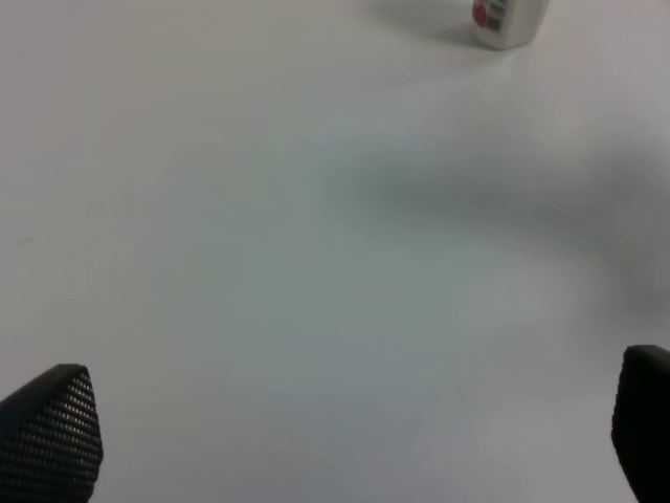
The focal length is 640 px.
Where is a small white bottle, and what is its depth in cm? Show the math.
Position in the image: (506, 18)
Edges: (472, 25), (540, 25)
Span in pixels = 540 - 472 = 68 px
Actual span ≈ 5.5 cm
Depth = focal length · actual span / span in pixels = 640 · 5.5 / 68 = 51.8 cm
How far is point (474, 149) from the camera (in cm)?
47.3
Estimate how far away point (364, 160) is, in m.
0.468
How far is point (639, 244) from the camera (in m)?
0.426
